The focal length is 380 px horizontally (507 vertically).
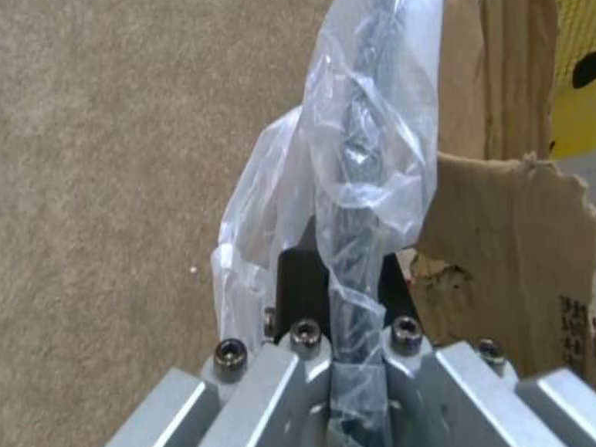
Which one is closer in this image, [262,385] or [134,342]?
[262,385]

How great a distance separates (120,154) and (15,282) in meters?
0.137

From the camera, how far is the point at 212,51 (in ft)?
1.546

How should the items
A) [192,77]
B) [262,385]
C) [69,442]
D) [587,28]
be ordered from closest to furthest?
[262,385] → [587,28] → [69,442] → [192,77]

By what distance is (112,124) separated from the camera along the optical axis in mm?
418

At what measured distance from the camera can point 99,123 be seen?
0.417 metres

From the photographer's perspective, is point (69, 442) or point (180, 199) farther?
point (180, 199)

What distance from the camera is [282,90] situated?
1.533 feet

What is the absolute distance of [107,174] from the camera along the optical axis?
0.398 metres

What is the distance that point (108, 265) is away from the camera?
36.7 cm

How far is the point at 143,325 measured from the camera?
35.3cm

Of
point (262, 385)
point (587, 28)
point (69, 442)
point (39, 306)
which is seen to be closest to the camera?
point (262, 385)

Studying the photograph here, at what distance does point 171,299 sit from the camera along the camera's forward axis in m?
0.365

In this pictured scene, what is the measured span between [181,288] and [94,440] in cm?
12.3

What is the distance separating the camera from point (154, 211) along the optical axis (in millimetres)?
392

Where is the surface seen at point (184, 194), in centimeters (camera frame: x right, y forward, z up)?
(-12.1, 40.4, 2.3)

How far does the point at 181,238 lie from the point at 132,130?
0.373 feet

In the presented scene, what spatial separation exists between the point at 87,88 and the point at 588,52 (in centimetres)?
45.5

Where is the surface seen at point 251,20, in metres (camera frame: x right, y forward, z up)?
(-0.061, 0.497, 0.198)

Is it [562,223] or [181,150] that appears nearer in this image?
[562,223]

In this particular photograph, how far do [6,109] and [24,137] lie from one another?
0.115ft

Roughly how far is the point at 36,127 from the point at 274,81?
0.876ft

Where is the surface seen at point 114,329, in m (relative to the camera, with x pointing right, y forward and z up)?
(-0.172, 0.348, -0.075)
